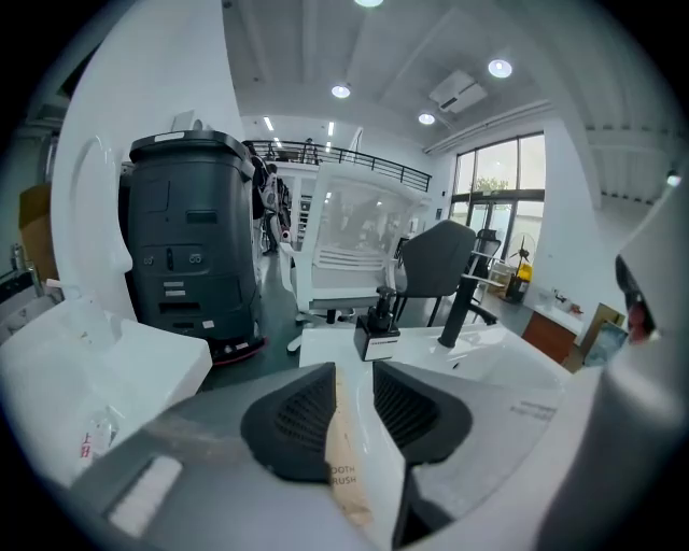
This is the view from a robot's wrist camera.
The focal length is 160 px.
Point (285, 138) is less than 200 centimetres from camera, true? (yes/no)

No.

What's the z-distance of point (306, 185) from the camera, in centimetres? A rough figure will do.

Close to 492 centimetres.

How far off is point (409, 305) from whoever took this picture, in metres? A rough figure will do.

That's 1.76 metres.

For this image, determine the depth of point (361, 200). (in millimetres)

Estimated at 537 millimetres.

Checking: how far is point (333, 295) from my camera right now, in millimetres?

The depth is 618 millimetres.

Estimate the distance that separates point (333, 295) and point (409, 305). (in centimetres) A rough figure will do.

Straight line: 138 centimetres.

